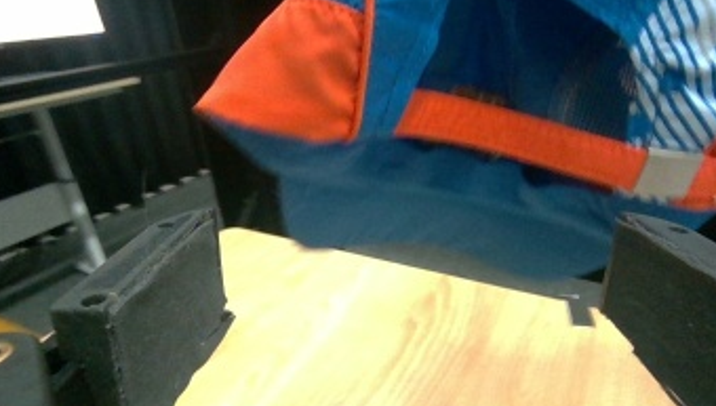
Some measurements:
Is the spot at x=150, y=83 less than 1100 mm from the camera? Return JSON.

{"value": false}

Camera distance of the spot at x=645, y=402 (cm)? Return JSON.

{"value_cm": 35.2}

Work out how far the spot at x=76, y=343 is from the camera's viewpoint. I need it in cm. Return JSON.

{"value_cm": 6.3}

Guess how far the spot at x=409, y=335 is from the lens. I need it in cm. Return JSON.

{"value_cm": 45.2}

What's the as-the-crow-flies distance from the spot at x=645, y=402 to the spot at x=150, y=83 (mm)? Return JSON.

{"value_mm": 2431}

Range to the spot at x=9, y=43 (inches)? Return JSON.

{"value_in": 63.7}

